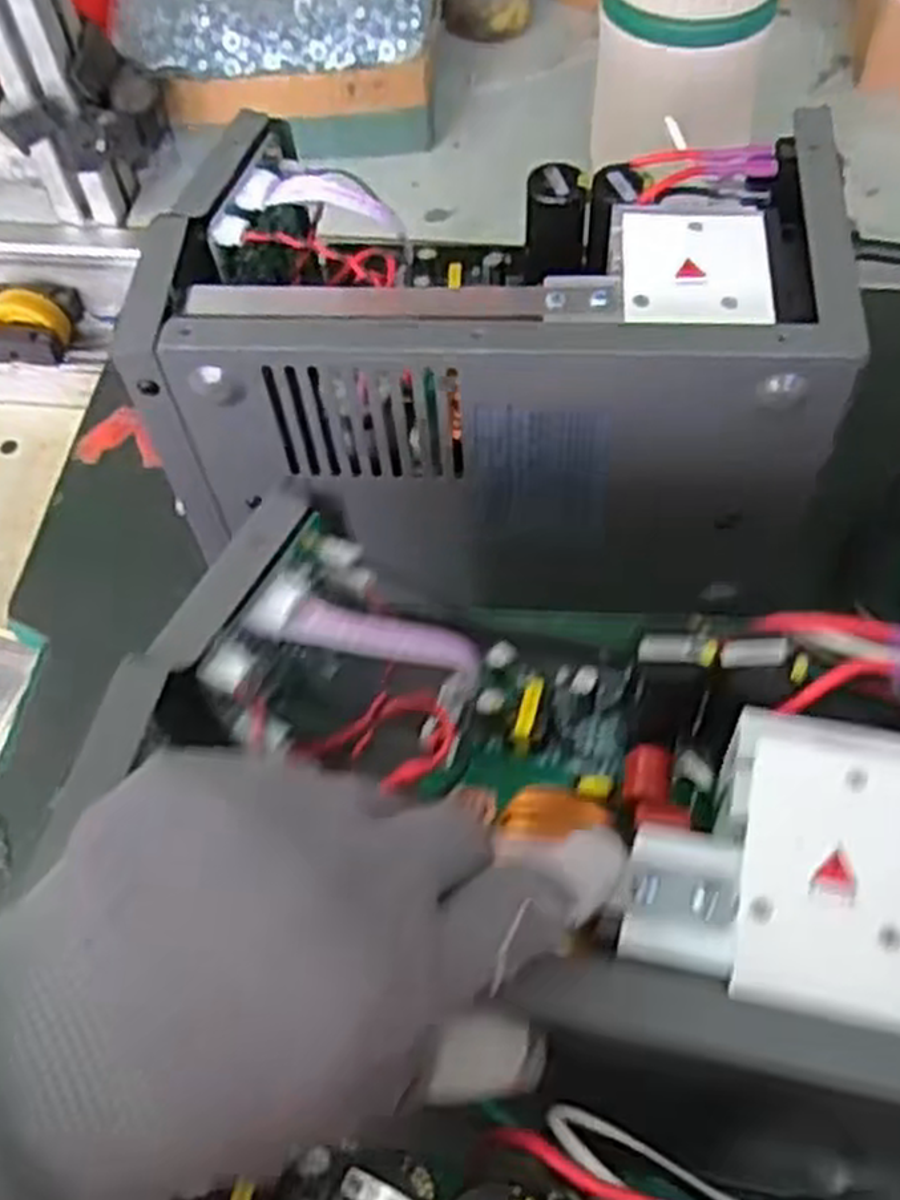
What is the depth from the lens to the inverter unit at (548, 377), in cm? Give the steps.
Edges: (114, 368), (869, 358)
Physical span parallel to the image plane: about 32.0 cm
Span in pixels = sqrt((869 - 114)^2 + (368 - 358)^2) = 755 px
Focal length: about 1040 px
Distance = focal length * physical span / span in pixels = 1040 * 32.0 / 755 = 44.1 cm
